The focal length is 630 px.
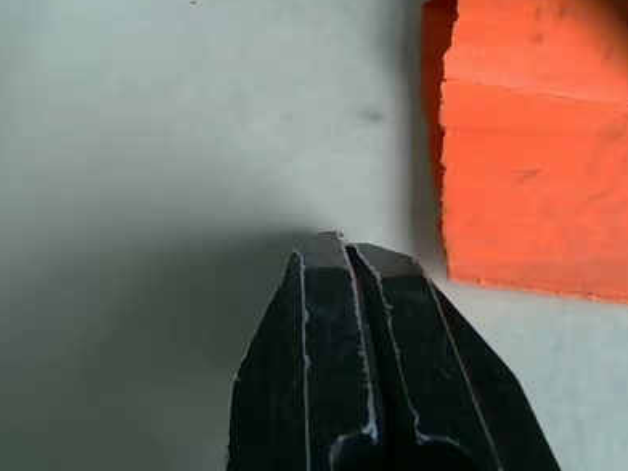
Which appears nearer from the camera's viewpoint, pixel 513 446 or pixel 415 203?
pixel 513 446

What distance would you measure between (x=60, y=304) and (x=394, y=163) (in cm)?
6.1

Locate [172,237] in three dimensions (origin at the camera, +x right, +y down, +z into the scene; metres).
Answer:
(-0.023, 0.000, 0.104)

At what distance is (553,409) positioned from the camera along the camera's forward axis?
0.101 metres

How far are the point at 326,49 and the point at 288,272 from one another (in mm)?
59

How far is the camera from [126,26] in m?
0.117

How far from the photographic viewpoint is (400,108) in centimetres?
11.8

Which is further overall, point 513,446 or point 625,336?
point 625,336

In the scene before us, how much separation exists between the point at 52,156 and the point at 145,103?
1.9 centimetres

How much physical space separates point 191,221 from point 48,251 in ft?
0.076

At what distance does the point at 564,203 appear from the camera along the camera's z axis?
0.112 meters

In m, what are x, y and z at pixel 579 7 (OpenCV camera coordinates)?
(0.053, -0.046, 0.123)

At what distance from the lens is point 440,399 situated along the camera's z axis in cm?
6.3

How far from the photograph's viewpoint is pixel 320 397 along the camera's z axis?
62 mm

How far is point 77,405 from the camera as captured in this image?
0.091m

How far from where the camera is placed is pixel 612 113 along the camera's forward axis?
0.120 m

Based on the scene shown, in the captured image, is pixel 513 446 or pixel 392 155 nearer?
pixel 513 446

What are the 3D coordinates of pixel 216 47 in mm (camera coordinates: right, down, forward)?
(-19, -36, 119)

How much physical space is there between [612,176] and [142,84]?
0.088 meters

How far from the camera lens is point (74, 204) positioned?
102 mm
